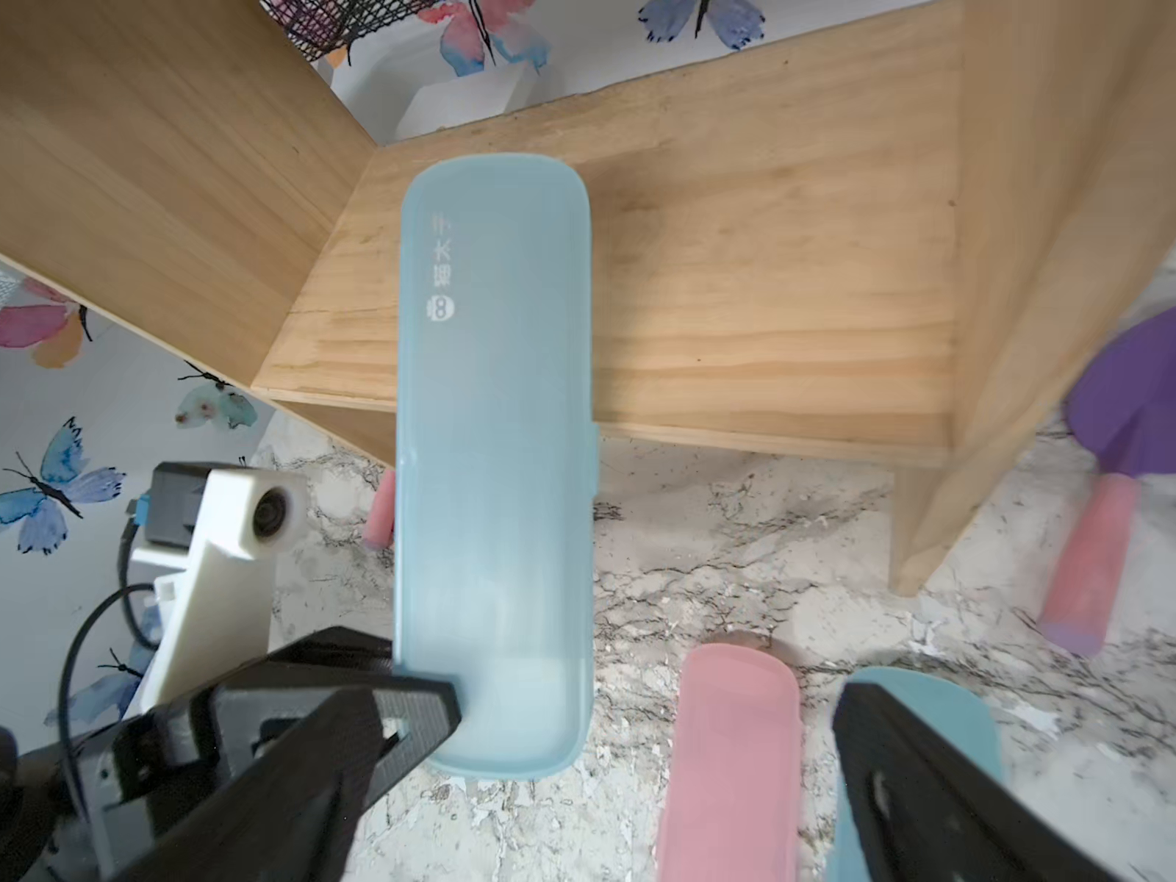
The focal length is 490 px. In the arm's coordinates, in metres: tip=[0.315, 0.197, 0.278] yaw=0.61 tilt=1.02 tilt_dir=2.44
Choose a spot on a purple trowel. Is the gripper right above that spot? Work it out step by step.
Purple trowel: pixel (1155, 409)
Spot straight below the gripper: (753, 730)
Gap right in the picture ~ 0.257 m
Gap up in the picture ~ 0.161 m
Picture right, in the arm's axes = (cos(yaw), sin(yaw)) = (cos(0.61), sin(0.61)) = (0.820, 0.573)
Picture up, in the arm's axes = (-sin(yaw), cos(yaw)) = (-0.573, 0.820)
Move = gap right * picture right + gap up * picture up = 0.257 * (0.820, 0.573) + 0.161 * (-0.573, 0.820) = (0.118, 0.279) m
Target = tip + move = (0.315, 0.197) + (0.118, 0.279) = (0.433, 0.476) m
Distance to move = sqrt(0.118**2 + 0.279**2) = 0.303 m
Lined up (within 0.02 m)? 0.303 >= 0.02, so no
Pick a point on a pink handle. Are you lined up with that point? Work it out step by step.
Pink handle: pixel (1091, 561)
Spot straight below the gripper: (753, 730)
Gap right in the picture ~ 0.186 m
Gap up in the picture ~ 0.076 m
Picture right, in the arm's axes = (cos(yaw), sin(yaw)) = (cos(0.61), sin(0.61)) = (0.820, 0.573)
Picture up, in the arm's axes = (-sin(yaw), cos(yaw)) = (-0.573, 0.820)
Move = gap right * picture right + gap up * picture up = 0.186 * (0.820, 0.573) + 0.076 * (-0.573, 0.820) = (0.109, 0.169) m
Target = tip + move = (0.315, 0.197) + (0.109, 0.169) = (0.424, 0.366) m
Distance to move = sqrt(0.109**2 + 0.169**2) = 0.201 m
Lined up (within 0.02 m)? 0.201 >= 0.02, so no
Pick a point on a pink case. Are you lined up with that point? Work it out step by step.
Pink case: pixel (728, 834)
Spot straight below the gripper: (753, 730)
Gap right in the picture ~ -0.024 m
Gap up in the picture ~ -0.052 m
Picture right, in the arm's axes = (cos(yaw), sin(yaw)) = (cos(0.61), sin(0.61)) = (0.820, 0.573)
Picture up, in the arm's axes = (-sin(yaw), cos(yaw)) = (-0.573, 0.820)
Move = gap right * picture right + gap up * picture up = -0.024 * (0.820, 0.573) + (-0.052) * (-0.573, 0.820) = (0.010, -0.056) m
Target = tip + move = (0.315, 0.197) + (0.010, -0.056) = (0.325, 0.141) m
Distance to move = sqrt(0.010**2 + (-0.056)**2) = 0.057 m
Lined up (within 0.02 m)? 0.057 >= 0.02, so no
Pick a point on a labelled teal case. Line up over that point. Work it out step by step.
Labelled teal case: pixel (497, 433)
Spot straight below the gripper: (753, 730)
Gap right in the picture ~ -0.055 m
Gap up in the picture ~ 0.089 m
Picture right, in the arm's axes = (cos(yaw), sin(yaw)) = (cos(0.61), sin(0.61)) = (0.820, 0.573)
Picture up, in the arm's axes = (-sin(yaw), cos(yaw)) = (-0.573, 0.820)
Move = gap right * picture right + gap up * picture up = -0.055 * (0.820, 0.573) + 0.089 * (-0.573, 0.820) = (-0.096, 0.041) m
Target = tip + move = (0.315, 0.197) + (-0.096, 0.041) = (0.219, 0.238) m
Distance to move = sqrt((-0.096)**2 + 0.041**2) = 0.104 m
Lined up before the move (within 0.02 m)? 0.104 >= 0.02, so no
